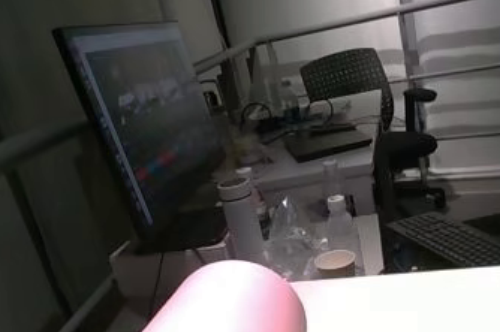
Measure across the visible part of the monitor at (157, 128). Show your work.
Actual span ≈ 36.4 cm
Edge pixels: (113, 25), (187, 199)
Span in pixels = √((187 - 113)² + (199 - 25)²) = 189 px
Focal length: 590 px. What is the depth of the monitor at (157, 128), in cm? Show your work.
Depth = focal length · actual span / span in pixels = 590 · 36.4 / 189 = 113.6 cm
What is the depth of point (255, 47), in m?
3.020
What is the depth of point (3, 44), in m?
1.360
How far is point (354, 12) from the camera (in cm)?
290.6
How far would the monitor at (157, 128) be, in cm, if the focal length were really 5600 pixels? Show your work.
Depth = focal length · actual span / span in pixels = 5600 · 36.4 / 189 = 1078.5 cm
